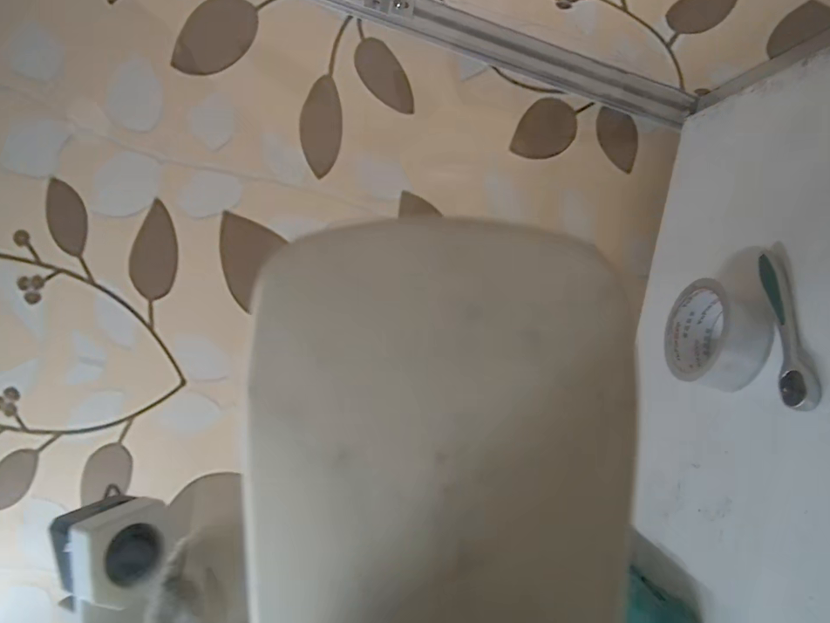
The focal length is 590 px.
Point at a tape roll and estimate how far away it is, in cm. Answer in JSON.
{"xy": [717, 333], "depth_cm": 56.1}
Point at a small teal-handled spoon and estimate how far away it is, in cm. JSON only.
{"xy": [798, 380], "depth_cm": 47.5}
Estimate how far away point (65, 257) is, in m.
0.673
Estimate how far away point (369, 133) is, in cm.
71.8
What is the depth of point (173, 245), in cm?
69.0
